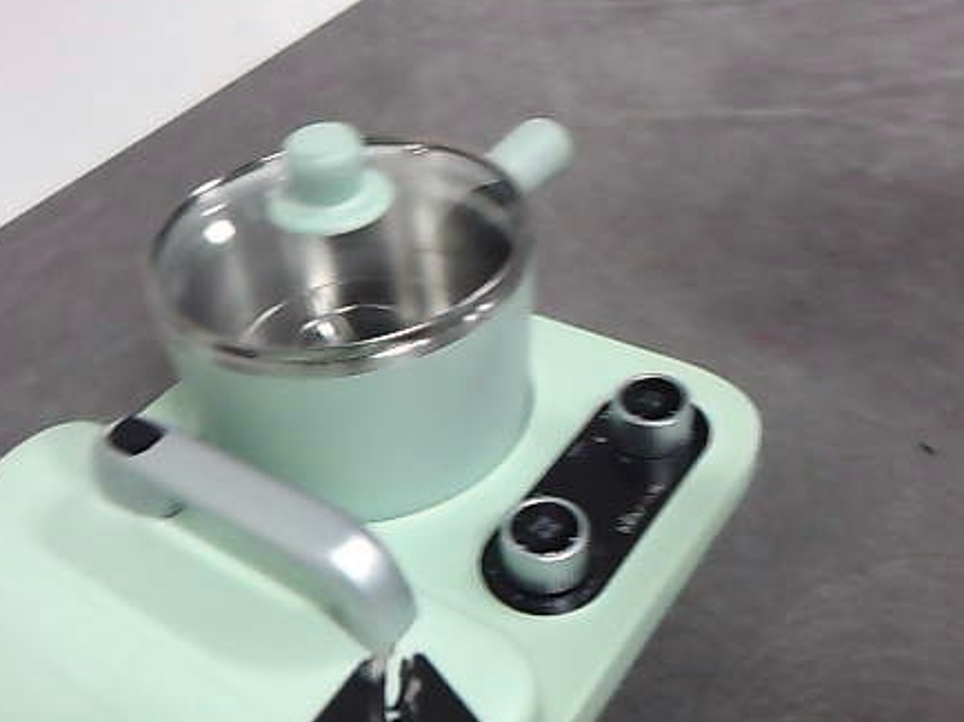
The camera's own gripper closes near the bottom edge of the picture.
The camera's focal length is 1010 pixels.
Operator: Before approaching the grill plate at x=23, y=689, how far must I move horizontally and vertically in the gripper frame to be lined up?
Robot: 13 cm to the left, then 12 cm down
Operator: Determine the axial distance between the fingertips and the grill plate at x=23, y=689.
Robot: approximately 19 cm
